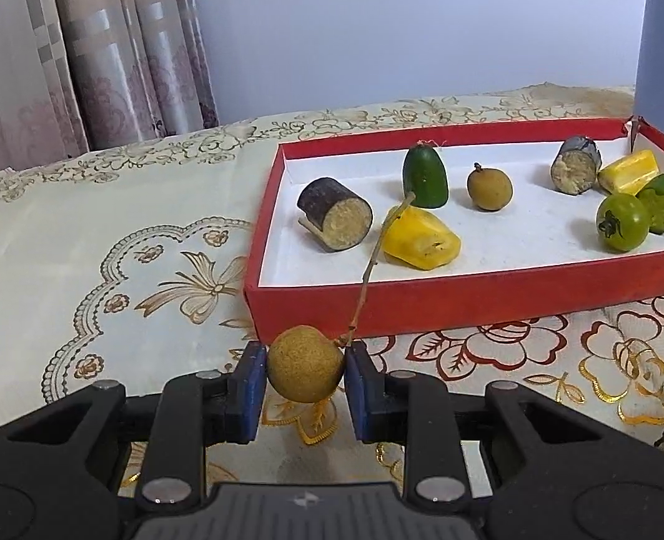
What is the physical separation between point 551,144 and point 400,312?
0.239 meters

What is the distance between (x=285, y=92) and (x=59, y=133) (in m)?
0.628

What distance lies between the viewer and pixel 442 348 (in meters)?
0.208

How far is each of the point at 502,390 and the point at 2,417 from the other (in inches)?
8.96

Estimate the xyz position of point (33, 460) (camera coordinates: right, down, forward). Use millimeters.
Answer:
(-47, 32, 60)

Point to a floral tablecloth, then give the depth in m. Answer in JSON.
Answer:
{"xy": [28, 275], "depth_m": 0.292}

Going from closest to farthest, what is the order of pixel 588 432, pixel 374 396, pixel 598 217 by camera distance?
pixel 588 432
pixel 374 396
pixel 598 217

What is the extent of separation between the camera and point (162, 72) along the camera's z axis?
917 millimetres

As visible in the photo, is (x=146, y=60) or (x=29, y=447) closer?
(x=29, y=447)

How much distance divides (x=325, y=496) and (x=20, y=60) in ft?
2.711

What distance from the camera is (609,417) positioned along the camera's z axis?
0.523 ft

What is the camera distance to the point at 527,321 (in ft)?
0.703

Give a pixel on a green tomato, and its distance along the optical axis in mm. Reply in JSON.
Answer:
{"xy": [623, 222], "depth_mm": 229}

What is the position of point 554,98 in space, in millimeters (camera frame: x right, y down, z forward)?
(278, -205, 501)

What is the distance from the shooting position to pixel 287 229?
0.302 m

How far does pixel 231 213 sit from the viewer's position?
1.091 feet

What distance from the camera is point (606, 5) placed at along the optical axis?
0.782 m

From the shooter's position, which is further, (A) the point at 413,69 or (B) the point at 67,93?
(A) the point at 413,69

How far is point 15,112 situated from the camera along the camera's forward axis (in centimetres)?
60.9

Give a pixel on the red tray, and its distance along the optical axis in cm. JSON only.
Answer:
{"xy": [496, 304], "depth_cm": 20.4}

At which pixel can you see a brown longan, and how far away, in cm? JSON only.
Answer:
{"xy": [306, 372], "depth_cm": 12.9}
